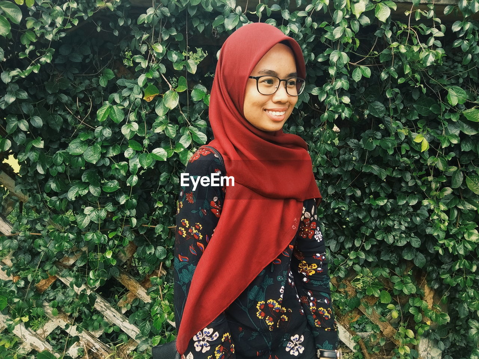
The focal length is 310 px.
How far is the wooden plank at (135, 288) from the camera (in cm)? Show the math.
Opposite edges: (119, 273), (151, 301)
True span ≈ 24.5 cm
Span in the image = √((151 - 119)² + (301 - 273)²) = 43 px
Distance from the camera = focal length × true span / span in the image = 310 × 24.5 / 43 = 176.6 cm
